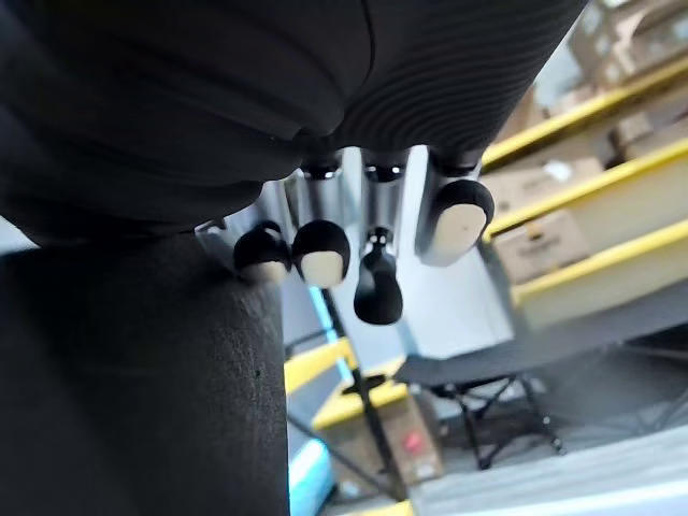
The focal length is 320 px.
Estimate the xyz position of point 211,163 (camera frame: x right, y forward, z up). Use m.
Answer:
(-0.024, 0.061, 0.021)

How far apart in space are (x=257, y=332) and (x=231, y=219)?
1.48 inches

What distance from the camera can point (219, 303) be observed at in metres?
0.09

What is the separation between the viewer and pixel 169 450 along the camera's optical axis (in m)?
0.07

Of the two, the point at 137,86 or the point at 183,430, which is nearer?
the point at 137,86

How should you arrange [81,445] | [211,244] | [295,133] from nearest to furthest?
[81,445], [295,133], [211,244]

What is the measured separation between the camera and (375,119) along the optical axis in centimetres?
7.6

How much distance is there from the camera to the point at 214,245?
0.337 ft

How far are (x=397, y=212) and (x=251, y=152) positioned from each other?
73mm

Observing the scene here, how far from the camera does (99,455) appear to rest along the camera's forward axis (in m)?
0.05

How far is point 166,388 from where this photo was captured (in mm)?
68

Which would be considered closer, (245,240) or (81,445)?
(81,445)

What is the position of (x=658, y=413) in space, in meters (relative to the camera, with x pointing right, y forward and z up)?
(1.052, 1.053, -0.458)

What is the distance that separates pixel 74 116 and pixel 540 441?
4.844ft

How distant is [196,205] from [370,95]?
4.5 cm

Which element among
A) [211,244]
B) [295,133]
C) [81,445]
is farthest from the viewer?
[211,244]

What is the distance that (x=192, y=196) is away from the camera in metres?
0.07

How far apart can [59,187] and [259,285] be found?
0.200ft

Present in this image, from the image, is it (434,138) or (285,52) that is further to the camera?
(434,138)

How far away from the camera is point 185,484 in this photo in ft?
0.22

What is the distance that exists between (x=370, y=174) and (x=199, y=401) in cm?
8.6

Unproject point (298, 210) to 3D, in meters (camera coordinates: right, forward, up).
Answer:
(-0.015, 0.127, 0.025)

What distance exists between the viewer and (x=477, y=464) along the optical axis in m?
1.18
